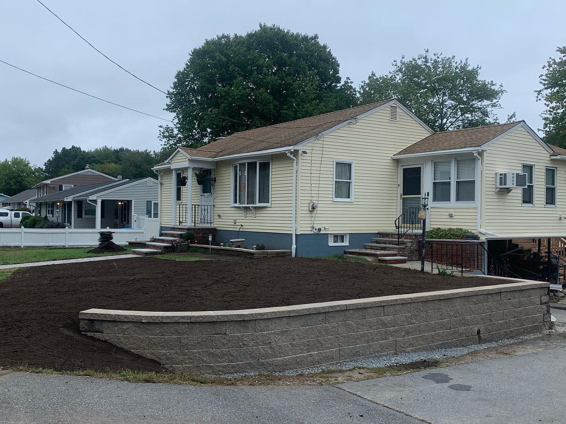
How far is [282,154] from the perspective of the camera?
656 inches

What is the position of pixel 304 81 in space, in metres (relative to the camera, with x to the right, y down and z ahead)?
(1.37, -8.43, 36.50)

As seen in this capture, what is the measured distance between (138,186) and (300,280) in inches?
1120

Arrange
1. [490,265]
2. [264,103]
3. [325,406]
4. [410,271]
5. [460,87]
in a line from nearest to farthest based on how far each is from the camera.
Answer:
[325,406] → [410,271] → [490,265] → [264,103] → [460,87]

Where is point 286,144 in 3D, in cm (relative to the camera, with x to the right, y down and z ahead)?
(9, -199, 1660)

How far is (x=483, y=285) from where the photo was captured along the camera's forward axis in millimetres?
10114

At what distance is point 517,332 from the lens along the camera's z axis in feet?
32.8

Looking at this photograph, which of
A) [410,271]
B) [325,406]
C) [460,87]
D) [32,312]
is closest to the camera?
[325,406]

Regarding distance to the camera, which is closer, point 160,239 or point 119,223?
point 160,239

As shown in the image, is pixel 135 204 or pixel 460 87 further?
pixel 460 87

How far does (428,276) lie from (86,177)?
156 ft

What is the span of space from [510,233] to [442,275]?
6.58 metres

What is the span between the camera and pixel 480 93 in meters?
43.2

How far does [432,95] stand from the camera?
43.9 metres

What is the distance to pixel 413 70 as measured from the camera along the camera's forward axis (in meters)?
44.3

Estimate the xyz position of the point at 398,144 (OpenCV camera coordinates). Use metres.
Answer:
(3.82, -2.23, 18.78)

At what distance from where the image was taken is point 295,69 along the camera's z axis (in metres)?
37.4

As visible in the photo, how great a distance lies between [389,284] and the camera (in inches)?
386

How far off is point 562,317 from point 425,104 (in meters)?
32.9

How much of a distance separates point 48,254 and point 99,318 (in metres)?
13.2

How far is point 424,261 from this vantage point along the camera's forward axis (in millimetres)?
14850

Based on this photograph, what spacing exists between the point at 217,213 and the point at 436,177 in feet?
24.2

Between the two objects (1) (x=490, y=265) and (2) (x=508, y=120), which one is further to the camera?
(2) (x=508, y=120)
